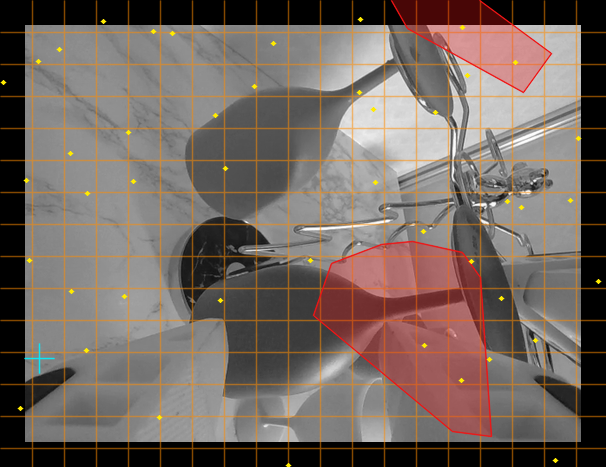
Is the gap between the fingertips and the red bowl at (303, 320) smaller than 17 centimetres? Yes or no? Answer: yes
